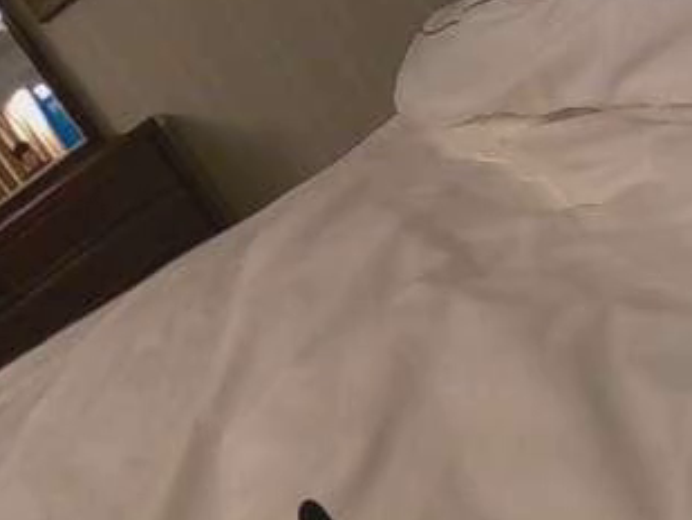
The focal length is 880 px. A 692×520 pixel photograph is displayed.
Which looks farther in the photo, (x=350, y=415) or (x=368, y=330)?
(x=368, y=330)

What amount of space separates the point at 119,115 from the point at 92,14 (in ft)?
1.15

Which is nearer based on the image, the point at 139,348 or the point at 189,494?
the point at 189,494

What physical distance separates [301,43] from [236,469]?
2.94 m

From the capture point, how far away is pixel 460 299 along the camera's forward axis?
0.46 m

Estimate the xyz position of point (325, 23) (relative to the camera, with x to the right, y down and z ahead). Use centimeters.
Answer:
(-7.7, -83.1, 325.0)

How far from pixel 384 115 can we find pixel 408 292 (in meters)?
2.85

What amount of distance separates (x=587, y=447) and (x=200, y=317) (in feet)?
1.96

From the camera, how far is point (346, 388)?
44.9 cm

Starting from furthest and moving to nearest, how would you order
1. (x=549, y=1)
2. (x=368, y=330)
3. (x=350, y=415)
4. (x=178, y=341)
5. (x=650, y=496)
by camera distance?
(x=178, y=341) → (x=549, y=1) → (x=368, y=330) → (x=350, y=415) → (x=650, y=496)

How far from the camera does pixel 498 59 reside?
79.4 centimetres

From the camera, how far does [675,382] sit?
31.8 centimetres

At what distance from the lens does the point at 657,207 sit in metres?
0.50

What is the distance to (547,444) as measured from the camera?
32.0 cm

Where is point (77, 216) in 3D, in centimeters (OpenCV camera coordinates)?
(-86.2, -13.7, 280.2)

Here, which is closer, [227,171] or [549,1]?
[549,1]

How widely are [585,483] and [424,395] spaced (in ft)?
0.39

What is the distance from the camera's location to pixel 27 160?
3.19 m

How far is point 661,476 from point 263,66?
10.176 ft

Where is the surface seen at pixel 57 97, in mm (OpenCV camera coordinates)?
(-1033, -576, 3163)

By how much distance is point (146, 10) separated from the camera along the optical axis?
3174 millimetres

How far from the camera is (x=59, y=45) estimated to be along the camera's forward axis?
3.16 m

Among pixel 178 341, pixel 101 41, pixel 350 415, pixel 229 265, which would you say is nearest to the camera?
pixel 350 415
